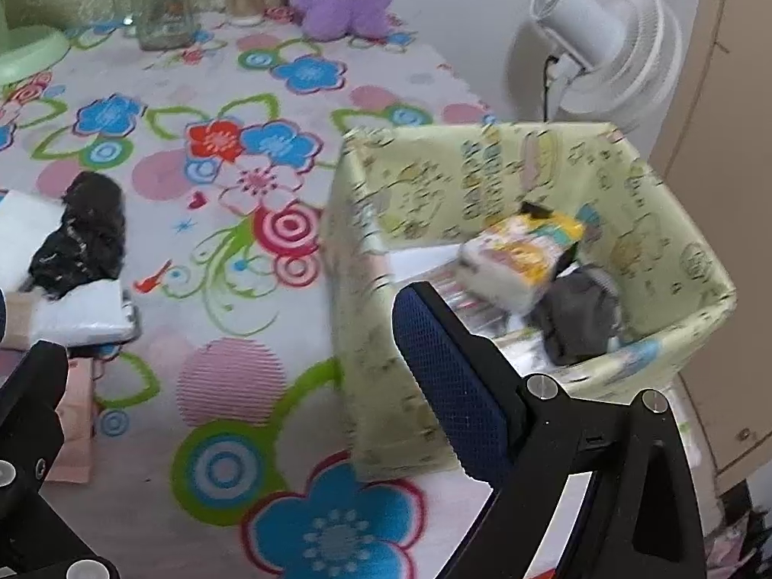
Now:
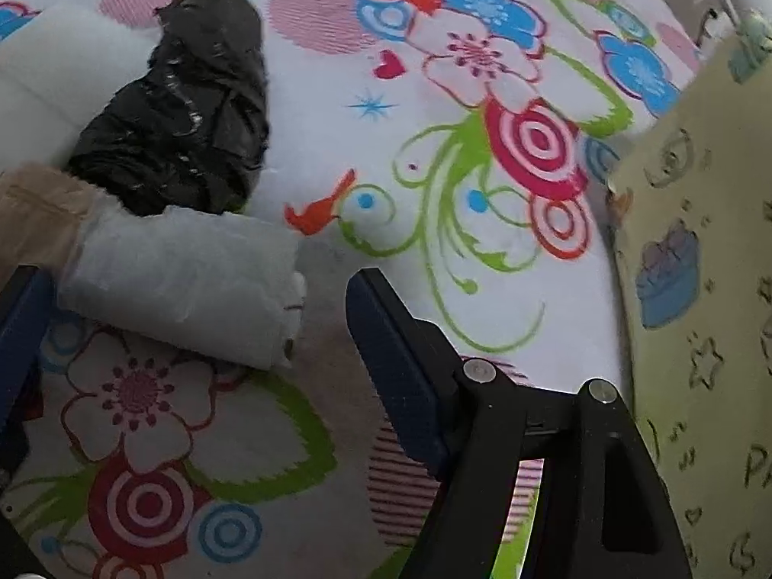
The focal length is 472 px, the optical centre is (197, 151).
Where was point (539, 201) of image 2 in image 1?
[282, 259]
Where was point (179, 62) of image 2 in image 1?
[73, 221]
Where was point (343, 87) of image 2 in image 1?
[169, 218]
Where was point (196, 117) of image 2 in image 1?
[82, 246]
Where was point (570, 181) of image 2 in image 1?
[308, 244]
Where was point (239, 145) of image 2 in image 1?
[103, 256]
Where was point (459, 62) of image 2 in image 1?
[244, 189]
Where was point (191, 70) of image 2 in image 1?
[79, 224]
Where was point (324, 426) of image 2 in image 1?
[153, 372]
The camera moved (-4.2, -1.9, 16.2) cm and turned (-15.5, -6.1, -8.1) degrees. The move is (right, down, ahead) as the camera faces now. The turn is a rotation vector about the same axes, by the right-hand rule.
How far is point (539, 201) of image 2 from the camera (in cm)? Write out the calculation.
Match in image 1: (282, 259)
Lens distortion: too large to triangulate
Depth by eye: about 13.7 cm
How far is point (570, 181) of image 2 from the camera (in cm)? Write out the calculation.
Match in image 1: (308, 244)
Lens distortion: too large to triangulate
Depth by eye: about 14.0 cm
